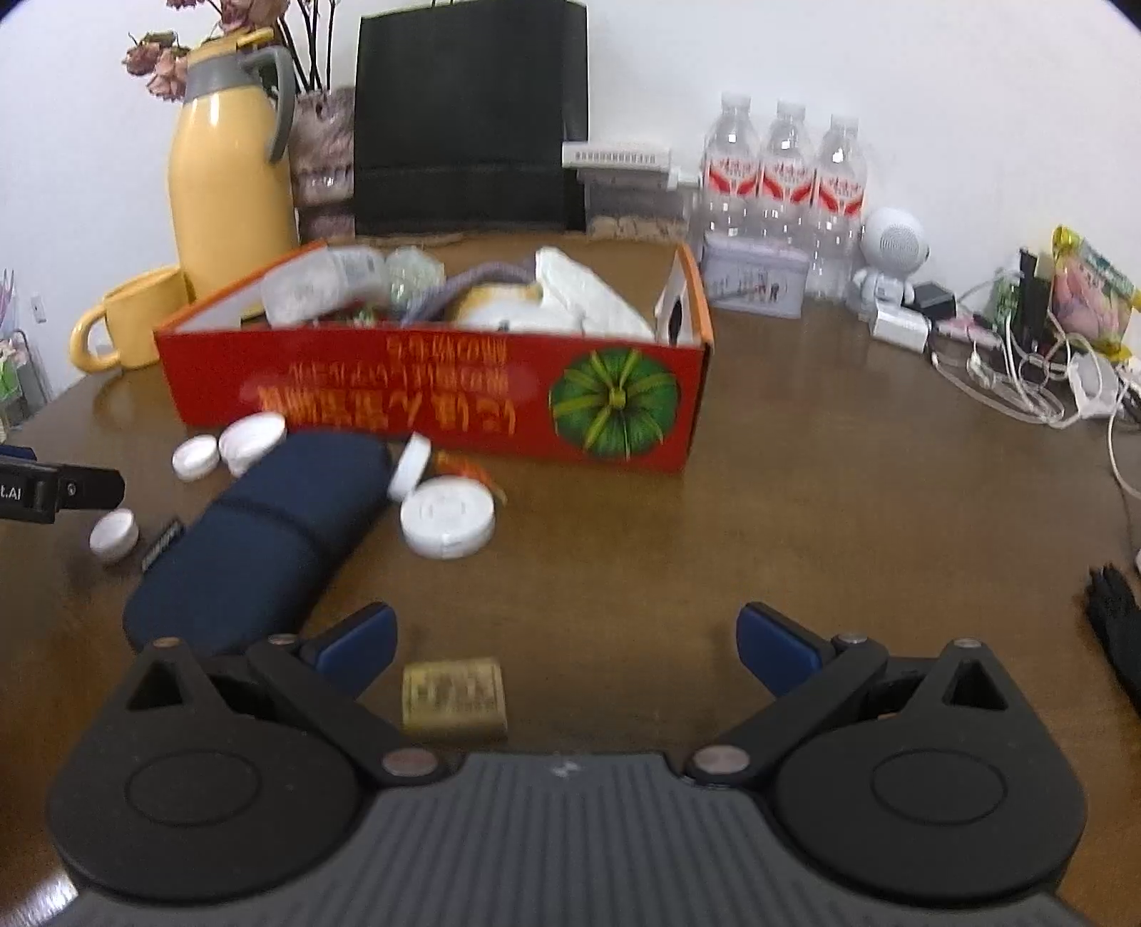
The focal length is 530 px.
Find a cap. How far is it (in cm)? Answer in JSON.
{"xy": [449, 516], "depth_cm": 21.8}
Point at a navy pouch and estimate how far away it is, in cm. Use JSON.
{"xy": [243, 577], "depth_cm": 15.6}
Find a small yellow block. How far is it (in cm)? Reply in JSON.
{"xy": [449, 699], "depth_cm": 14.7}
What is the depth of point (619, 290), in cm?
42.3
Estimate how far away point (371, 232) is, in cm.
54.0
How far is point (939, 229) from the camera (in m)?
0.48
